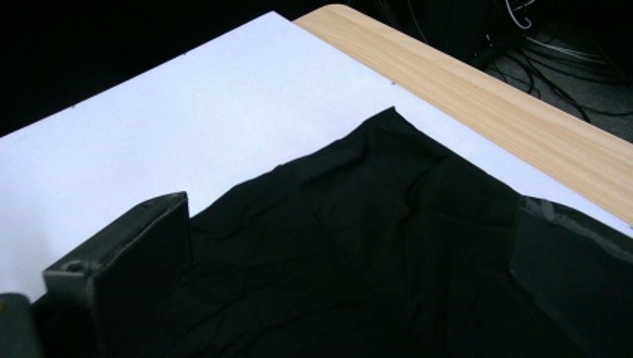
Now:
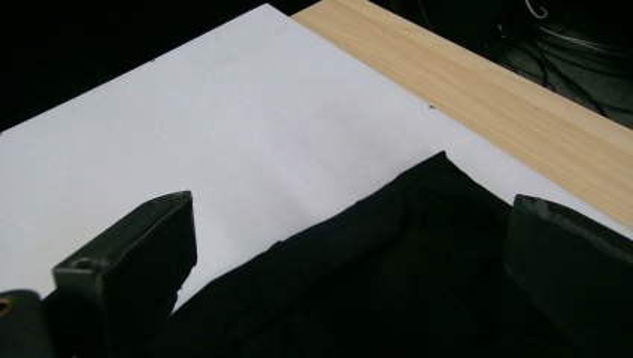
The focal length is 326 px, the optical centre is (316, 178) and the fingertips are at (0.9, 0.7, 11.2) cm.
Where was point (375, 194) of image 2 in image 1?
[347, 135]
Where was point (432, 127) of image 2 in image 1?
[392, 96]
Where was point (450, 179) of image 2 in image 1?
[396, 123]
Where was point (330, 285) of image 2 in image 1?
[314, 187]
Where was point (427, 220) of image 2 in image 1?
[380, 149]
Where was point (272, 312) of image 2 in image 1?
[274, 201]
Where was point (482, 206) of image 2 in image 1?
[418, 141]
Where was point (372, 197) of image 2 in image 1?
[345, 137]
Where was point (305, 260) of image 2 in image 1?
[297, 172]
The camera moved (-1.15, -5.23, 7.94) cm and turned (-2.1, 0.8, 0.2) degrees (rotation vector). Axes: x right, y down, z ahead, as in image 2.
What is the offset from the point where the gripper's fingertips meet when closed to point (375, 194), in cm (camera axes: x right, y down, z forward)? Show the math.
In image 1: (347, 135)
Lens distortion: small
Corrected for the turn = (347, 135) rotated by (2.1, -0.8, -0.2) degrees = (342, 123)
Disparity in y = 123 − 194 = -71 px
Pixels from centre = 123 − 178 = -55 px
Depth = (focal length × move down − pixels from centre × move ahead) ÷ disparity = (326 × (-5.23) − (-55) × 7.94) ÷ (-71) = (-1704.98 − (-436.7)) ÷ (-71) = -1268.28 ÷ (-71) = 17.9 cm
Right of the camera = (x − centre x) × depth ÷ focal length = (375 − 316) × 17.9 ÷ 326 = 3.2 cm
Down from the camera = (y − centre y) × depth ÷ focal length = (194 − 178) × 17.9 ÷ 326 = 0.9 cm
From the fingertips = (right, down, depth) − fingertips = (3.2, 0.9, 17.9) − (0.9, 0.7, 11.2) = (2.3, 0.2, 6.7) cm
Would closing now pinch that exact spot? no
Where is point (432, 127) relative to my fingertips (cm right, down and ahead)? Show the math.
In image 1: (392, 96)
Lens distortion: small
Corrected for the turn = (392, 96) rotated by (2.1, -0.8, -0.2) degrees = (388, 83)
Disparity in x = 388 − 432 = -44 px
Pixels from centre = 388 − 316 = 72 px
Depth = (focal length × move right − pixels from centre × move ahead) ÷ disparity = (326 × (-1.15) − 72 × 7.94) ÷ (-44) = (-374.9 − 571.68) ÷ (-44) = -946.58 ÷ (-44) = 21.5 cm
Right of the camera = (x − centre x) × depth ÷ focal length = (432 − 316) × 21.5 ÷ 326 = 7.7 cm
Down from the camera = (y − centre y) × depth ÷ focal length = (127 − 178) × 21.5 ÷ 326 = -3.4 cm
From the fingertips = (right, down, depth) − fingertips = (7.7, -3.4, 21.5) − (0.9, 0.7, 11.2) = (6.8, -4.1, 10.3) cm
Would closing now pinch that exact spot? no
